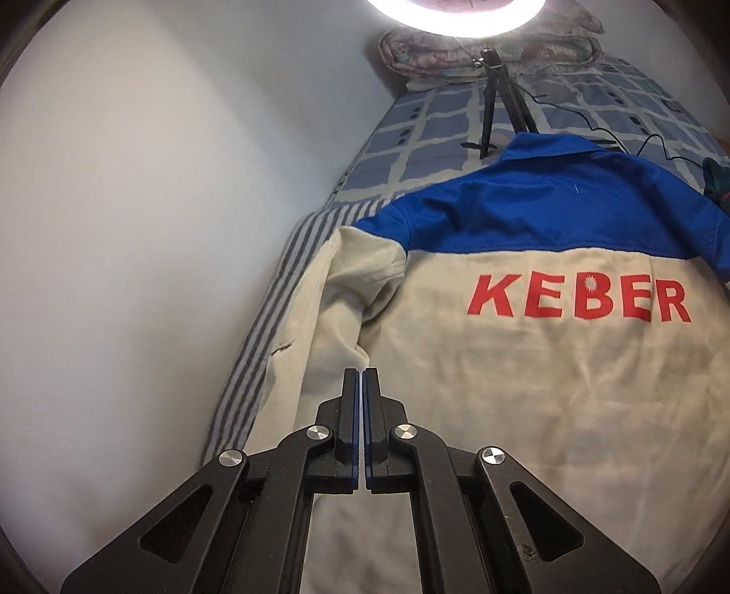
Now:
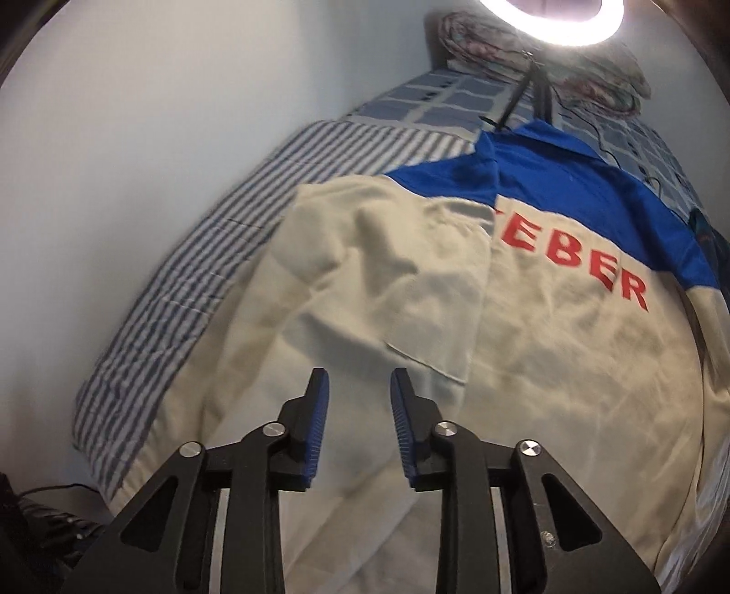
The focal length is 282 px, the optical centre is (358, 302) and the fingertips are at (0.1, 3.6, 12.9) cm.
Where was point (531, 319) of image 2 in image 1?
[570, 401]
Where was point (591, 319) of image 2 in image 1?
[633, 368]
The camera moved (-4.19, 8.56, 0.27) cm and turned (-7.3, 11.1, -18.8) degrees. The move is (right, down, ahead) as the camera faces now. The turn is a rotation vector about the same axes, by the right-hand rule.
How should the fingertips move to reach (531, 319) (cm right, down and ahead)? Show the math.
Match in image 1: (570, 401)
Lens distortion: too large to triangulate
Estimated depth ≈ 20.4 cm
Right of the camera ≈ 14.5 cm
Down from the camera ≈ 1.4 cm
From the fingertips = (right, down, depth) - fingertips = (14.5, 1.4, 20.4) - (0.1, 3.6, 12.9) = (14.4, -2.2, 7.5) cm
Between the fingers? no
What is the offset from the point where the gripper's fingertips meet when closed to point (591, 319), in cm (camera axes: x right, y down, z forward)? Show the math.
Match in image 1: (633, 368)
Lens distortion: too large to triangulate
Estimated depth ≈ 19.1 cm
Right of the camera ≈ 21.2 cm
Down from the camera ≈ 1.5 cm
From the fingertips = (right, down, depth) - fingertips = (21.2, 1.5, 19.1) - (0.1, 3.6, 12.9) = (21.1, -2.1, 6.2) cm
Between the fingers? no
